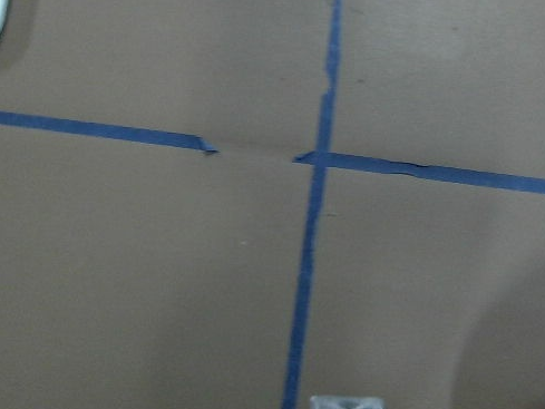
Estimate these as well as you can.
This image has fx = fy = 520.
| viewer distance to the point at (532, 179) | 34 centimeters. |
| the point at (5, 263) observed depth | 38 centimeters. |
| Euclidean the point at (451, 50)–the point at (485, 342) | 20 centimeters. |
| range to the point at (89, 241) | 37 centimeters. |
| depth reading for the point at (424, 406) | 34 centimeters. |
| sensor-to-point at (485, 342) distance | 34 centimeters. |
| the point at (532, 179) ↔ the point at (5, 263) distance | 37 centimeters. |
| the point at (536, 142) observed depth | 34 centimeters. |
